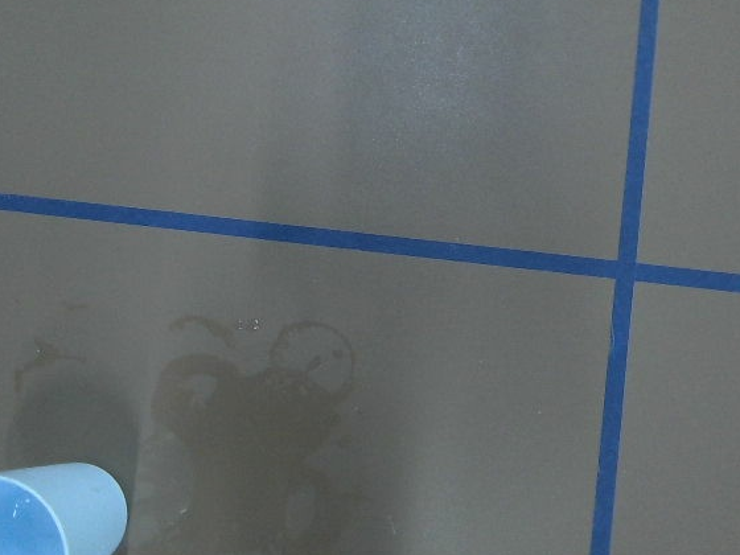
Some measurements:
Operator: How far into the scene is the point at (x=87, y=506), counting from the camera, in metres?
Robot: The depth is 0.289 metres.
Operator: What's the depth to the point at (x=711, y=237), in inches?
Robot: I'd estimate 13.4 inches.
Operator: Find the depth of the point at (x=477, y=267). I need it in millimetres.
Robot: It's about 344 millimetres away.
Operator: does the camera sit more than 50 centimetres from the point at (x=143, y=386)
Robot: nope
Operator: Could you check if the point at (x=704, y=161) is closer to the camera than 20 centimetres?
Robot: nope
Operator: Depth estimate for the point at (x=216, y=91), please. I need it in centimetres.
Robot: It's 35.8 centimetres away.
